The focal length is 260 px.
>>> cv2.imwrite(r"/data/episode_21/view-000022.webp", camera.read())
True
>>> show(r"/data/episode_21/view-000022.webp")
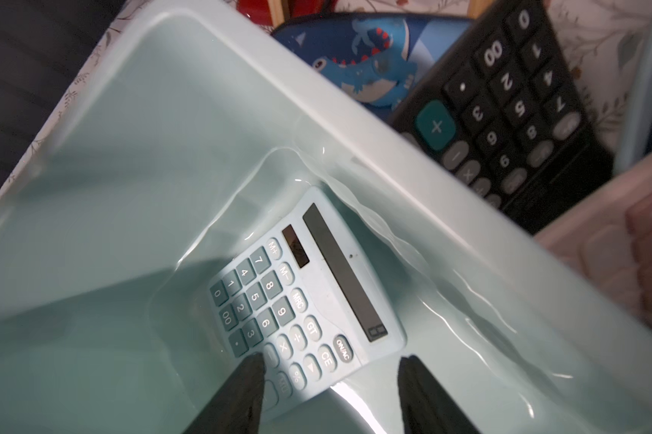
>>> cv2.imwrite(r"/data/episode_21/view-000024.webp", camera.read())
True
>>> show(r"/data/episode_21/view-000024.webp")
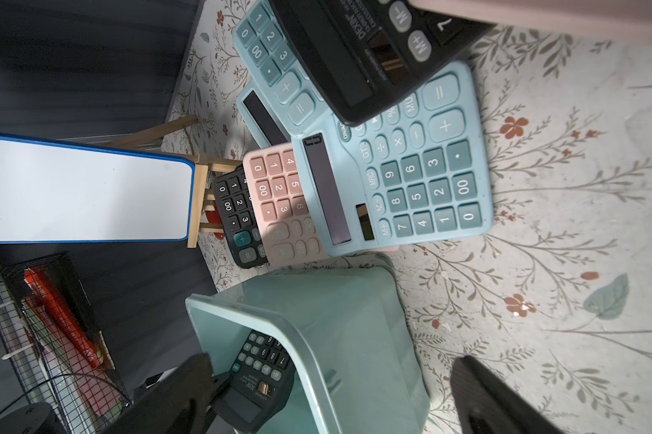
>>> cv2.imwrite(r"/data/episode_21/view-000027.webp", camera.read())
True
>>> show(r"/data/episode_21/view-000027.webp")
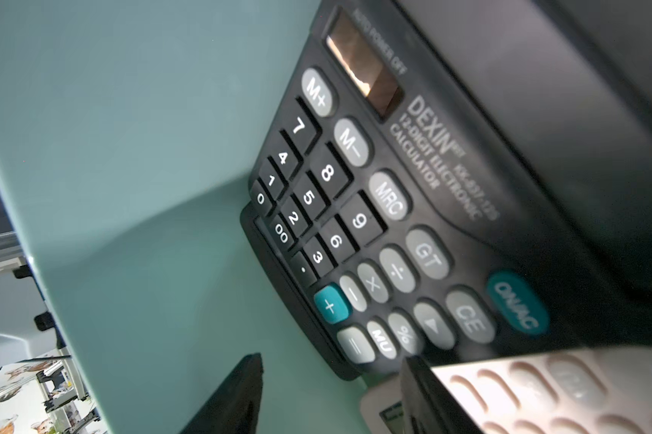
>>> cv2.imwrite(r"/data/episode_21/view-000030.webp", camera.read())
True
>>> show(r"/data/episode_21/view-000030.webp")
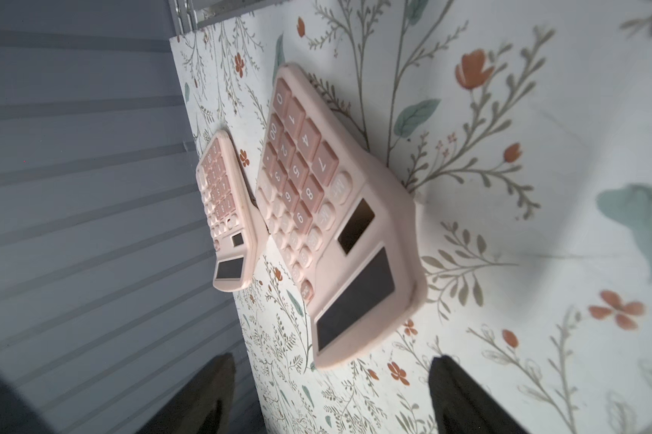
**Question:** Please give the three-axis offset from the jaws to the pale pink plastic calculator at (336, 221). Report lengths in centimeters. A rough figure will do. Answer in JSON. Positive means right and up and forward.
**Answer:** {"right_cm": 0, "up_cm": 3, "forward_cm": 6}

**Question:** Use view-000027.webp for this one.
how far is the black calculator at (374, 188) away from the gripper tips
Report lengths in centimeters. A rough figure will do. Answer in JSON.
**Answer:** {"result_cm": 6}

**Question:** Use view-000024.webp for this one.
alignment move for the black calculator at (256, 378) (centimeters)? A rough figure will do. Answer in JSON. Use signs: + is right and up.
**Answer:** {"right_cm": -10, "up_cm": -23}

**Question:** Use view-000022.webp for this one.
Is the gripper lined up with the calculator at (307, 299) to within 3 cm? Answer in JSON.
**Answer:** {"result": false}

